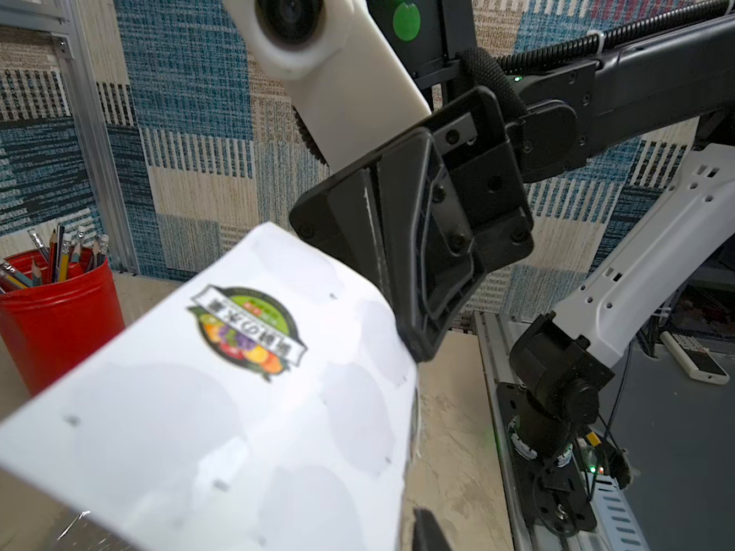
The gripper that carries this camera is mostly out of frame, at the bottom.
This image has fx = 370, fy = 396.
The off-center distance of the red pencil cup from the gripper centerline is 317 millimetres left.
Projected onto the approach axis, the distance from the fingertips to the red pencil cup comes to 267 millimetres.
